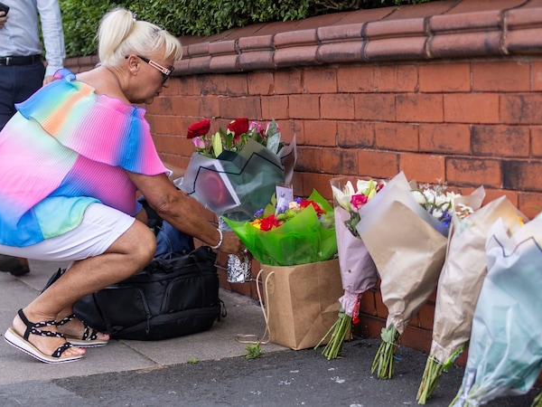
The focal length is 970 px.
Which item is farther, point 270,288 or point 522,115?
point 270,288

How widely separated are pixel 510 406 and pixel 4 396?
1880 millimetres

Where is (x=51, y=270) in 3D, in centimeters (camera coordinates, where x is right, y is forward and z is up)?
(-137, 610, -42)

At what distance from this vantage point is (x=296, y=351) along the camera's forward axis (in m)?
4.21

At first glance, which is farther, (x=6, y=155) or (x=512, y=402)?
(x=6, y=155)

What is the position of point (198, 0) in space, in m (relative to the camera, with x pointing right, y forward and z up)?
(-0.40, 5.36, 1.11)

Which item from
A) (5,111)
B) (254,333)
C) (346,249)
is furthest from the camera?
(5,111)

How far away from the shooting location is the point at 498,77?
347cm

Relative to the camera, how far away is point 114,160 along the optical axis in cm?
415

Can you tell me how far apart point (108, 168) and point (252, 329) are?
1.04m

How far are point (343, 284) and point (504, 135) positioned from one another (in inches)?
36.0

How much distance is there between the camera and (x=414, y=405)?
11.4ft

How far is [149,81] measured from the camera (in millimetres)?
4350

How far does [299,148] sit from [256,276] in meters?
0.86

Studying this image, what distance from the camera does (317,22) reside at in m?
4.43

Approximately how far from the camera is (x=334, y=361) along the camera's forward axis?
4054 mm

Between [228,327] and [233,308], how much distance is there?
38 centimetres

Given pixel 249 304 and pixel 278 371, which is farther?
pixel 249 304

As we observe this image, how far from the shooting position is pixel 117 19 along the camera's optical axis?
14.0 ft

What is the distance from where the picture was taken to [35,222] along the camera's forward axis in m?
4.17

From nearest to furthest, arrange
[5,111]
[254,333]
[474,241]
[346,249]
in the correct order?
[474,241] < [346,249] < [254,333] < [5,111]

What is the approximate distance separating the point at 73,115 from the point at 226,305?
4.77 feet

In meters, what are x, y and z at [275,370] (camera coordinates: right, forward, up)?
(0.02, 3.97, -0.68)
